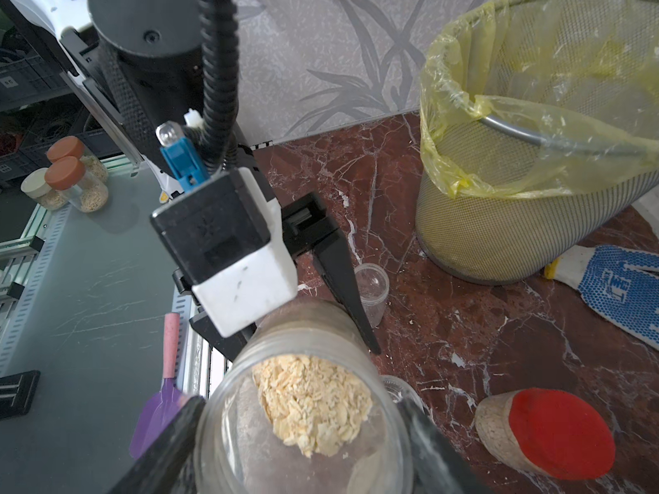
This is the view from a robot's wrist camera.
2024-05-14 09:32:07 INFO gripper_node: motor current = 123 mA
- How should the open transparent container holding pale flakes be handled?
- It should be kept upright and moved slowly so that the flakes do not spill.
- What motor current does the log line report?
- The log line reports a motor current of 123 mA.
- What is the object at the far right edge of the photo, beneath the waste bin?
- A blue and white work glove.
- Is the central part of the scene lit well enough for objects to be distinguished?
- Yes, it is adequately lit.
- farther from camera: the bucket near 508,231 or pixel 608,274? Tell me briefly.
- Farther: pixel 608,274
